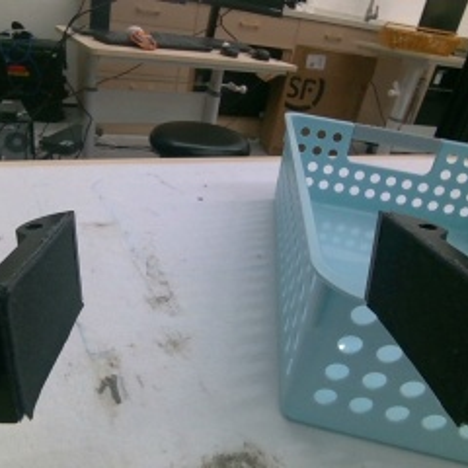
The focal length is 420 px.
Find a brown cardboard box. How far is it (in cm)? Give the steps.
Pixel: (322, 90)
Edges: (272, 93), (357, 114)
Span in pixels = sqrt((357 - 272)^2 + (114 - 93)^2) = 88 px
Actual span: about 56.0 cm
Distance = focal length * actual span / span in pixels = 420 * 56.0 / 88 = 267.3 cm
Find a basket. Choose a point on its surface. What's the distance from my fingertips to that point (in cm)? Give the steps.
Where the fingertips would meet: at (223, 261), depth: about 11.4 cm
Basket: at (400, 36), depth: about 208.5 cm
Ahead = object depth - fingertip depth = 208.5 - 11.4 = 197.1 cm
Right of the fingertips: about 104.9 cm
Down from the fingertips: about -98.8 cm
Distance = sqrt(ahead^2 + right^2 + down^2) = sqrt(197.1^2 + 104.9^2 + (-98.8)^2) = 244.2 cm
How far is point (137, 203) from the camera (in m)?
0.374
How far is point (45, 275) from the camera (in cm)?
8.2
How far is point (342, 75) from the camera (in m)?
2.551
